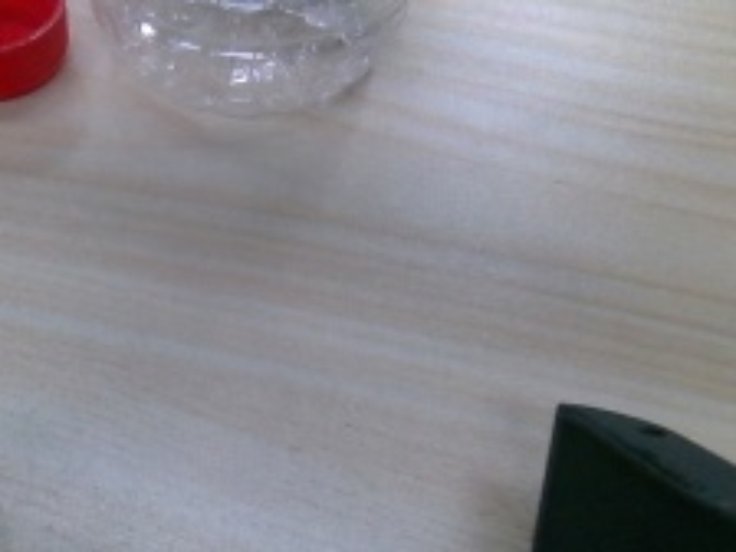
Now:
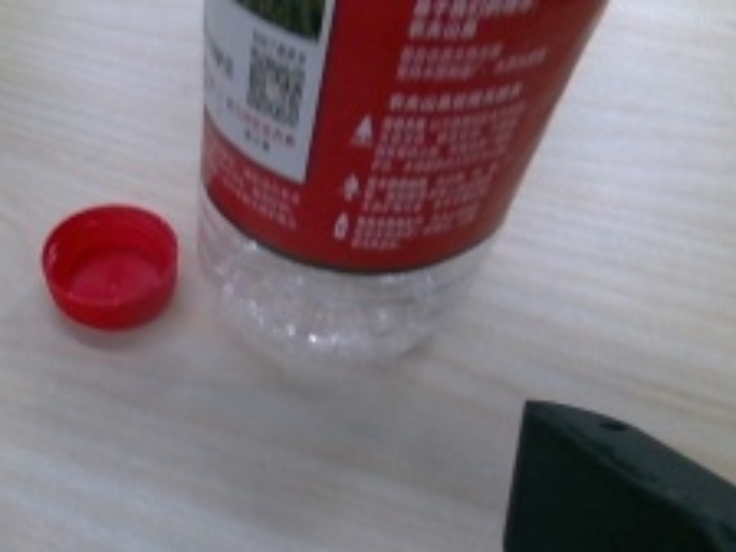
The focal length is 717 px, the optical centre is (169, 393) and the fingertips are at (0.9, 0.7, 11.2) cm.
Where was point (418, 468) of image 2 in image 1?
[365, 213]
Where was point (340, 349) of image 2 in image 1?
[263, 99]
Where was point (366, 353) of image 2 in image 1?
[293, 100]
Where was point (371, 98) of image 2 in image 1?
out of view
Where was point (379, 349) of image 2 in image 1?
[307, 96]
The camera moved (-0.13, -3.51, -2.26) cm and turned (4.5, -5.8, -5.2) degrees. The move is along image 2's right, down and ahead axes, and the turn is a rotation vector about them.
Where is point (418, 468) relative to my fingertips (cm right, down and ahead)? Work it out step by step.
In image 1: (365, 213)
Lens distortion: small
Without the rotation = (365, 213) rotated by (-4.5, 5.8, 5.2) degrees = (455, 289)
Parallax in y = 289 - 468 = -179 px
Pixels from centre = 289 - 393 = -104 px
Depth = (focal length · move down - pixels from centre · move ahead) / parallax = (717 · (-3.51) - (-104) · (-2.26)) / (-179) = (-2516.67 - 235.04) / (-179) = -2751.71 / (-179) = 15.4 cm
Right of the camera = (x - centre x) · depth / focal length = (418 - 169) · 15.4 / 717 = 5.3 cm
Down from the camera = (y - centre y) · depth / focal length = (468 - 393) · 15.4 / 717 = 1.6 cm
Offset = (right, down, depth) - fingertips = (5.3, 1.6, 15.4) - (0.9, 0.7, 11.2) = (4.4, 0.9, 4.2) cm
Between the fingers? no
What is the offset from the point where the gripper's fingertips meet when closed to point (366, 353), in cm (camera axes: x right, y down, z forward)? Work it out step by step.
In image 1: (293, 100)
Lens distortion: small
Without the rotation = (293, 100) rotated by (-4.5, 5.8, 5.2) degrees = (388, 173)
Parallax in y = 173 - 353 = -180 px
Pixels from centre = 173 - 393 = -220 px
Depth = (focal length · move down - pixels from centre · move ahead) / parallax = (717 · (-3.51) - (-220) · (-2.26)) / (-180) = (-2516.67 - 497.2) / (-180) = -3013.87 / (-180) = 16.7 cm
Right of the camera = (x - centre x) · depth / focal length = (366 - 169) · 16.7 / 717 = 4.6 cm
Down from the camera = (y - centre y) · depth / focal length = (353 - 393) · 16.7 / 717 = -0.9 cm
Offset = (right, down, depth) - fingertips = (4.6, -0.9, 16.7) - (0.9, 0.7, 11.2) = (3.7, -1.6, 5.5) cm
Between the fingers? no
